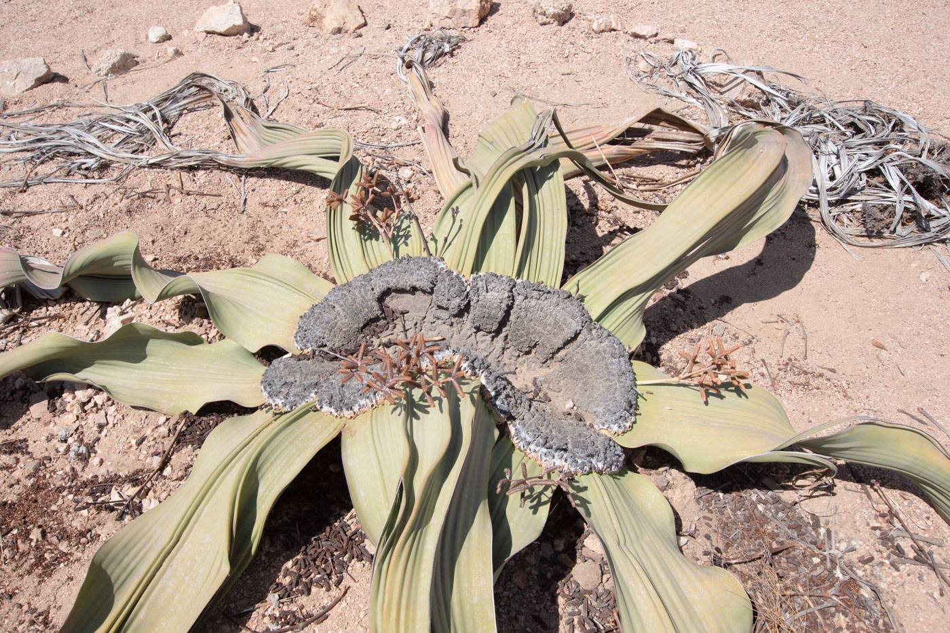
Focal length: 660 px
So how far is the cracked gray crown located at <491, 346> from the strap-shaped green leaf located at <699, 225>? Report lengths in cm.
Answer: 39.3 cm
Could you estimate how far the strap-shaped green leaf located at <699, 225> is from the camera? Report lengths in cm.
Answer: 107.1 cm
